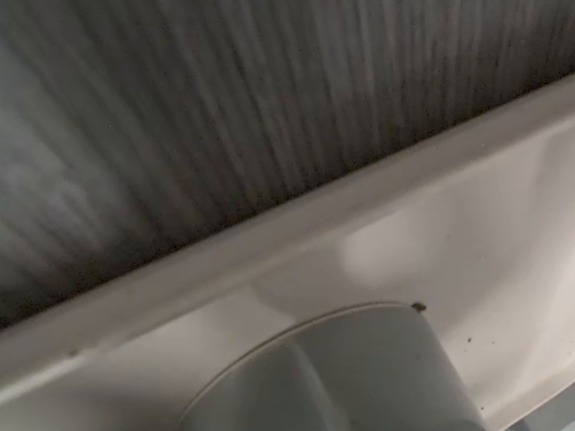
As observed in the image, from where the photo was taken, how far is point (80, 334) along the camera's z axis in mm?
80

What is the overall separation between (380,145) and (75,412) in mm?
73

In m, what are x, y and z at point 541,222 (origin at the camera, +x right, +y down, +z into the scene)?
(0.069, 0.002, 0.125)

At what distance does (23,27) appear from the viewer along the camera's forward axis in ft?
0.189

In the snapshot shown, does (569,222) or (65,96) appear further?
(569,222)

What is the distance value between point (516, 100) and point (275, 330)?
0.068m

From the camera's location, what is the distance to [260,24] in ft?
0.214

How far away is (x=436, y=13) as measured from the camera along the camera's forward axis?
72 mm

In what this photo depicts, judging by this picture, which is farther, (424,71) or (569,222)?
(569,222)

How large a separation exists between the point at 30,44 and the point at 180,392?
7.7cm

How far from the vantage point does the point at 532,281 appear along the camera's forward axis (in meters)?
0.155

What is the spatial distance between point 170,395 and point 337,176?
0.059m

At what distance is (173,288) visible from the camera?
8.1 cm

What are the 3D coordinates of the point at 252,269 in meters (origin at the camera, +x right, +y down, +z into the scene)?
(-0.005, 0.008, 0.082)

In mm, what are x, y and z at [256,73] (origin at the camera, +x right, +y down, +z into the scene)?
(-3, -18, 70)

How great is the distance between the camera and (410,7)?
70 millimetres

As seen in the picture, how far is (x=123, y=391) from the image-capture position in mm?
105

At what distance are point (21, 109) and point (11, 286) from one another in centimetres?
2.9

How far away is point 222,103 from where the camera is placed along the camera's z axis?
0.072 meters
